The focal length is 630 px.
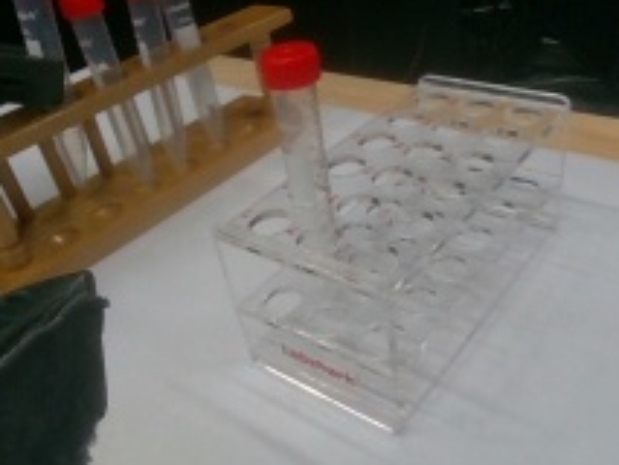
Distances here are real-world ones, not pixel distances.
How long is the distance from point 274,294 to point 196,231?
0.143 metres

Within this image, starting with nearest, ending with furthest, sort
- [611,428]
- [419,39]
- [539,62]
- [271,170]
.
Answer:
[611,428] → [271,170] → [419,39] → [539,62]

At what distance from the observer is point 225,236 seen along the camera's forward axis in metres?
0.241

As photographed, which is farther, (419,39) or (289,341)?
(419,39)

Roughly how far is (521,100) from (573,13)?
5.617 ft

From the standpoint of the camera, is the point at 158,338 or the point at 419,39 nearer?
the point at 158,338

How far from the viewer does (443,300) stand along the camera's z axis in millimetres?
275

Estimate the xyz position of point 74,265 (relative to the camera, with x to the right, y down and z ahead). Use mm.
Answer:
(-130, 19, 356)

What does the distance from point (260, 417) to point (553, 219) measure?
0.613ft

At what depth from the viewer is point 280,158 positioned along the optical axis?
1.447 ft

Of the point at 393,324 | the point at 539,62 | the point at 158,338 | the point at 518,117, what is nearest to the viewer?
the point at 393,324

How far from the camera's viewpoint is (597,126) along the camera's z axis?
0.449 m

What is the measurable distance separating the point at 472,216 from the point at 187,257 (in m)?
0.181

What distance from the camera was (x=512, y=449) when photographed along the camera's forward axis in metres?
0.223

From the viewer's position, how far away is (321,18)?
1.670m

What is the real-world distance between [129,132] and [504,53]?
174.9cm

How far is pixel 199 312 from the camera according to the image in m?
0.316

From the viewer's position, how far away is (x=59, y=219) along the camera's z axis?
38.3 centimetres

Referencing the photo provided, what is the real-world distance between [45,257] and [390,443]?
220mm

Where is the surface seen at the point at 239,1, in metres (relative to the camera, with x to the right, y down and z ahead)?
(-0.182, -0.612, 1.717)

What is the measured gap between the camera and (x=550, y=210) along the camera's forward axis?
336mm

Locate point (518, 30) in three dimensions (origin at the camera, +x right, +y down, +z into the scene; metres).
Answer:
(0.641, -0.616, 1.922)

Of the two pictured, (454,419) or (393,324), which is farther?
(454,419)
